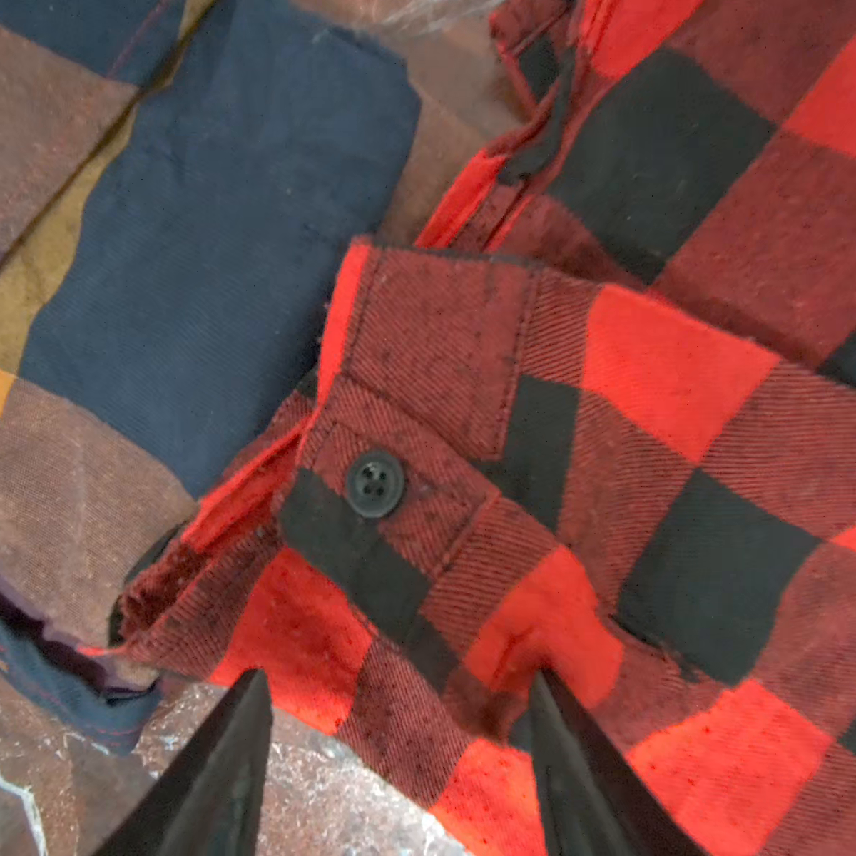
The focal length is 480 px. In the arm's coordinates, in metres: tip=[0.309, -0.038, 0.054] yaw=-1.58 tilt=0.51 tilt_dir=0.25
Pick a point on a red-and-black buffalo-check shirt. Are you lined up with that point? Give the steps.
Red-and-black buffalo-check shirt: at (713, 364)
Spot straight below the gripper: (407, 658)
Error right in the image ≈ 0.061 m
Error up in the image ≈ 0.063 m
Image right, in the arm's axes = (cos(yaw), sin(yaw)) = (cos(-1.58), sin(-1.58)) = (-0.009, -1.000)
Image up, in the arm's axes = (-sin(yaw), cos(yaw)) = (1.000, -0.009)
Move = error right × image right + error up × image up = 0.061 × (-0.009, -1.000) + 0.063 × (1.000, -0.009) = (0.062, -0.062) m
Target = tip + move = (0.309, -0.038) + (0.062, -0.062) = (0.371, -0.100) m
Distance to move = √(0.062² + (-0.062)²) = 0.088 m
Lined up (within 0.02 m)? 0.088 ≥ 0.02, so no
